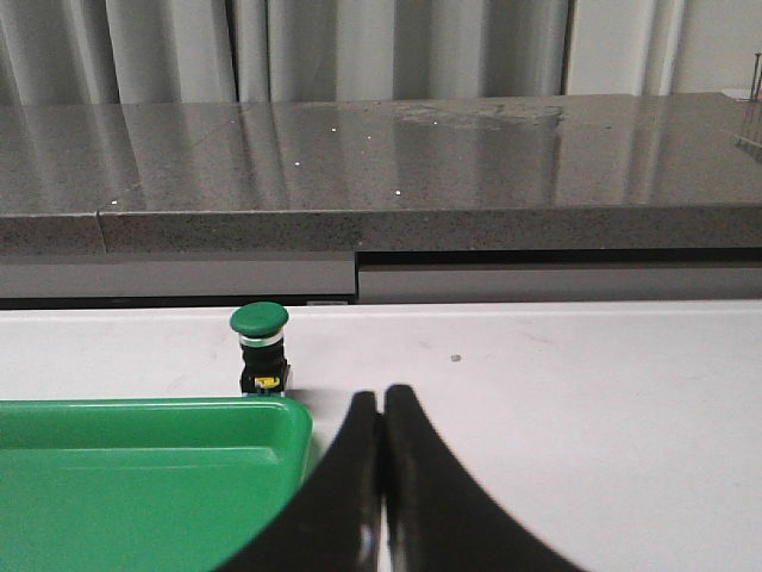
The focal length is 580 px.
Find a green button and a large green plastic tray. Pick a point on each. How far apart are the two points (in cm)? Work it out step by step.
Green button: at (260, 318), depth: about 38.6 cm
Large green plastic tray: at (151, 485), depth: about 36.0 cm
Difference in the image plane: about 11.6 cm
Depth difference = 38.6 - 36.0 = 2.6 cm
Total distance = sqrt(difference in the image plane^2 + depth difference^2) = sqrt(11.6^2 + 2.6^2) = 11.9 cm
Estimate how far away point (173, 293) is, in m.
0.568
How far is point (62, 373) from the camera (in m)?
0.474
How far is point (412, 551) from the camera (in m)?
0.065
